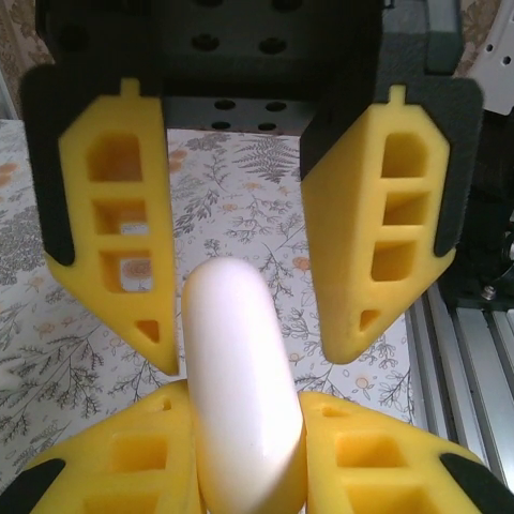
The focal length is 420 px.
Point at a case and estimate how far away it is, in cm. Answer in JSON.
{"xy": [228, 322], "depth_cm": 8.3}
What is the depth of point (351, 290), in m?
0.100
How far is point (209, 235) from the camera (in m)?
0.465
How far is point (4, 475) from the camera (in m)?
0.267
